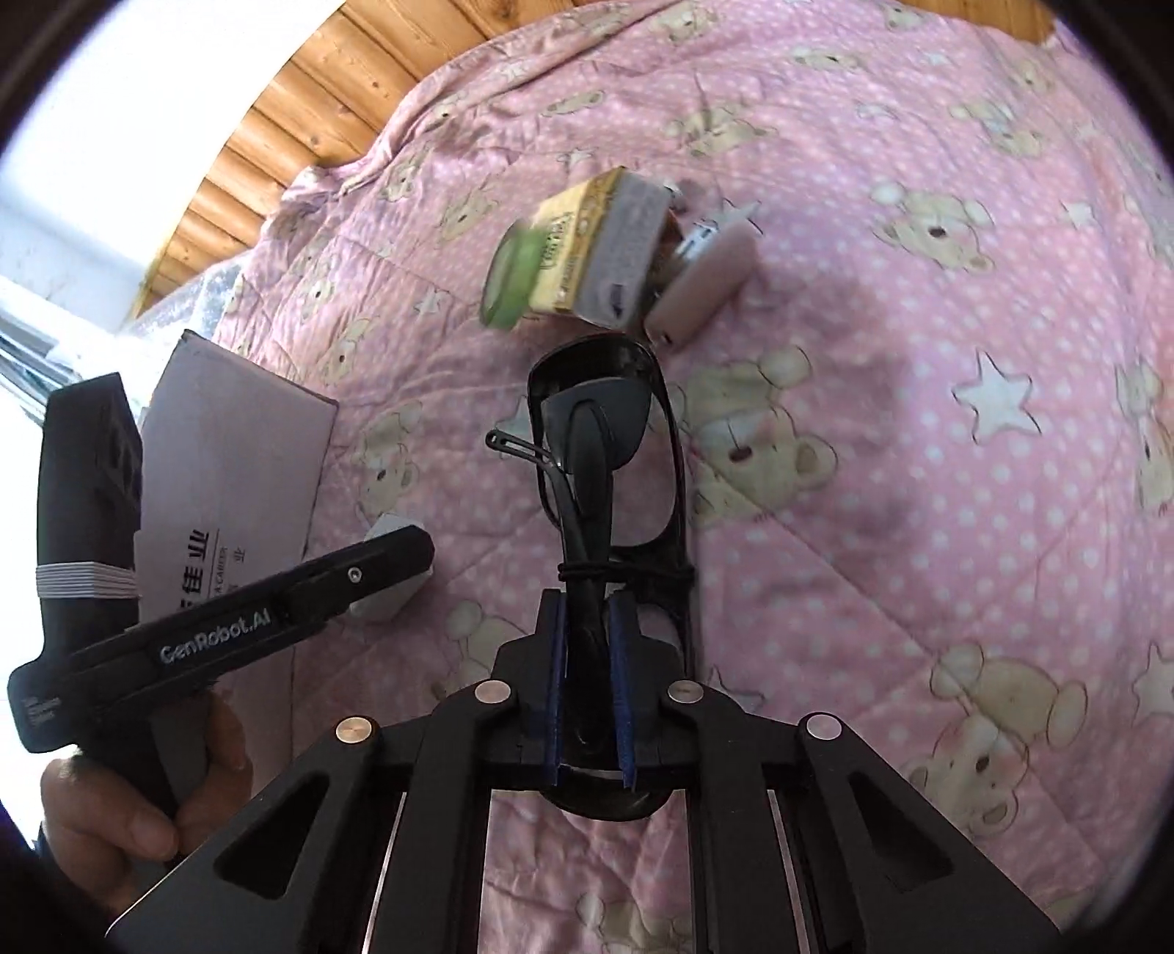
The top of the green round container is 4.1 cm above the bed.
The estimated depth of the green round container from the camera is 15.4 cm.
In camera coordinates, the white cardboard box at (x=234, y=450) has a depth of 20.0 cm.
